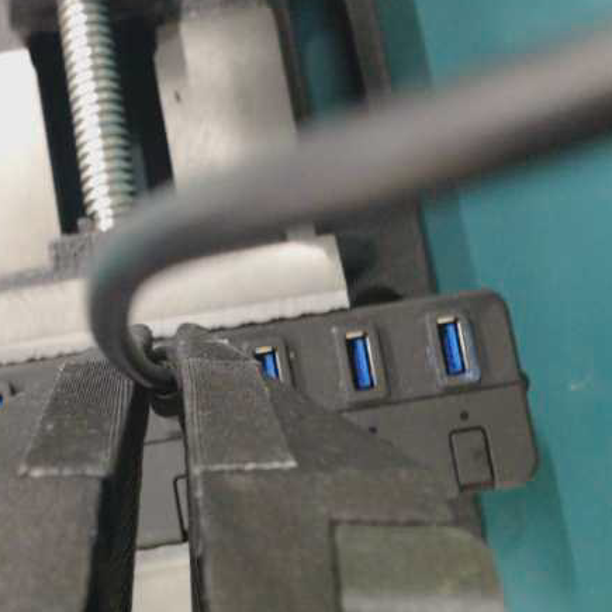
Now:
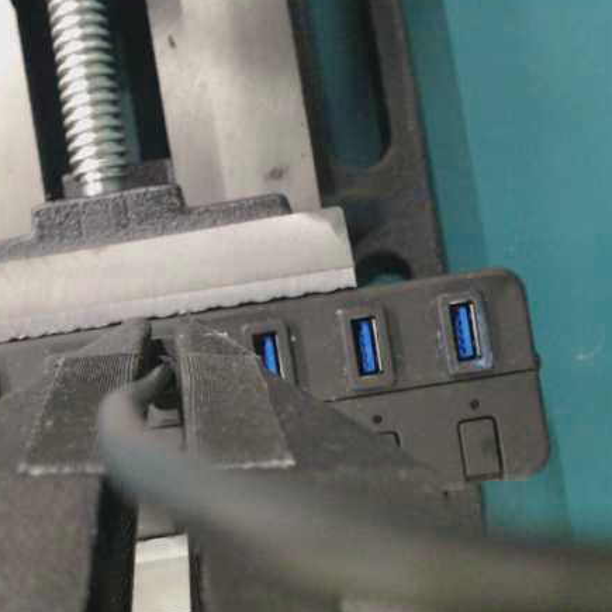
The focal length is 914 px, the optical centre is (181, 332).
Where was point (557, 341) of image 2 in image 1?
[549, 371]
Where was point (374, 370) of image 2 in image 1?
[369, 385]
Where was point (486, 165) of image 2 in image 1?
[473, 207]
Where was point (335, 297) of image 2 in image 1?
[330, 318]
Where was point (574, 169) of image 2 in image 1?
[556, 210]
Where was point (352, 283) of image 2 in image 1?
[345, 304]
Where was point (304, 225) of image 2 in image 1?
[300, 251]
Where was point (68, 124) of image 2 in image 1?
[82, 168]
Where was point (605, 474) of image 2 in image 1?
[602, 500]
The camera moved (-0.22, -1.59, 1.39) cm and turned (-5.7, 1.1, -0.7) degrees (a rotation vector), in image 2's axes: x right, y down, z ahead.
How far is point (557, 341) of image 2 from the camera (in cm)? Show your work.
In image 1: (549, 371)
Lens distortion: small
Without the rotation = (549, 371) rotated by (5.7, -1.1, 0.7) degrees = (529, 284)
Disparity in y = 284 − 341 = -57 px
Pixels from centre = 284 − 332 = -48 px
Depth = (focal length × move down − pixels from centre × move ahead) / disparity = (914 × (-1.59) − (-48) × 1.39) / (-57) = (-1453.26 − (-66.72)) / (-57) = -1386.54 / (-57) = 24.3 cm
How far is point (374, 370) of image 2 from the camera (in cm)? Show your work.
In image 1: (369, 385)
Lens distortion: small
Without the rotation = (369, 385) rotated by (5.7, -1.1, 0.7) degrees = (350, 296)
Disparity in y = 296 − 370 = -74 px
Pixels from centre = 296 − 332 = -36 px
Depth = (focal length × move down − pixels from centre × move ahead) / disparity = (914 × (-1.59) − (-36) × 1.39) / (-74) = (-1453.26 − (-50.04)) / (-74) = -1403.22 / (-74) = 19.0 cm
